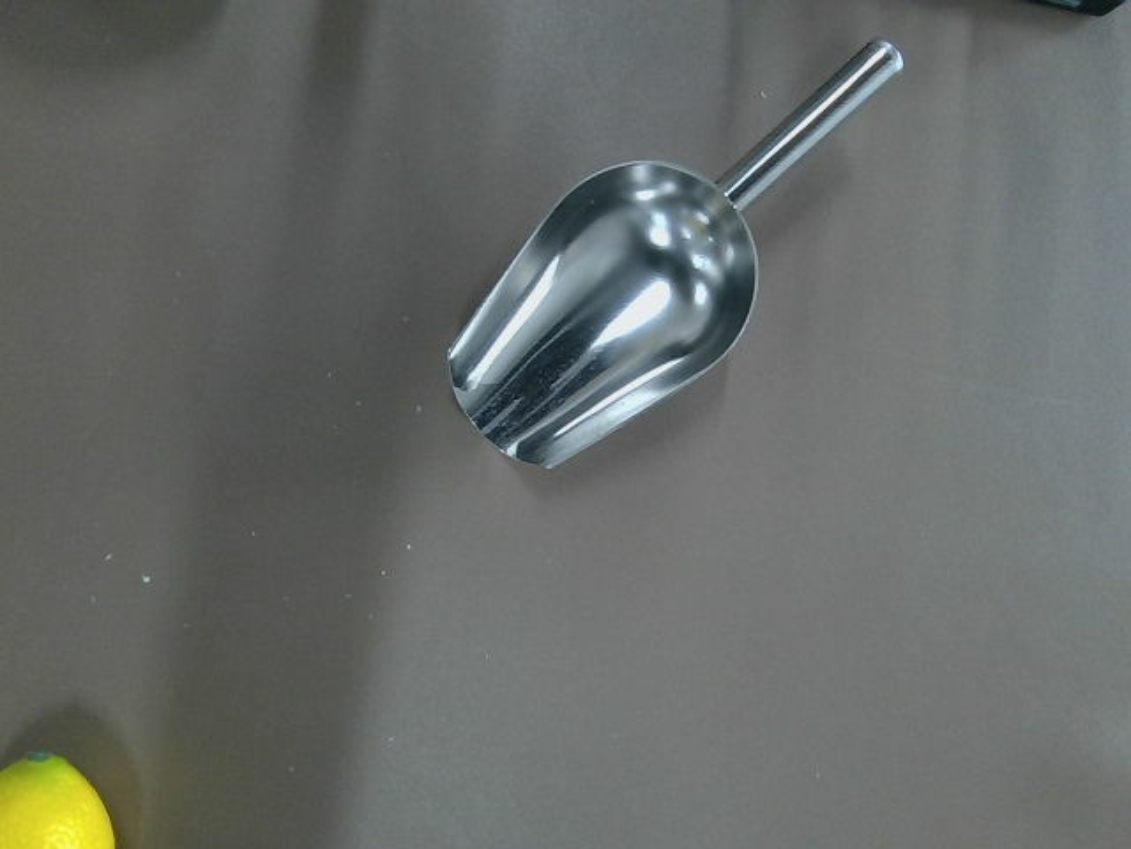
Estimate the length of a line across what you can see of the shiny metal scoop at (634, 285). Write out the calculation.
Physical span ≈ 23.7 cm
Opposite edges: (485, 435), (879, 41)
Span in pixels = √((879 − 485)² + (435 − 41)²) = 557 px
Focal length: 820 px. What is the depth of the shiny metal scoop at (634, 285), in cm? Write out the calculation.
Distance from the camera = focal length × physical span ÷ span in pixels = 820 × 23.7 ÷ 557 = 34.9 cm
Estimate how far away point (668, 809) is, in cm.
37.6
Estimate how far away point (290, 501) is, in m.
0.372
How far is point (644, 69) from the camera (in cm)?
39.2
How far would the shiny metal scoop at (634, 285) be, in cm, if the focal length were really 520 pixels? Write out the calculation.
Distance from the camera = focal length × physical span ÷ span in pixels = 520 × 23.7 ÷ 557 = 22.1 cm
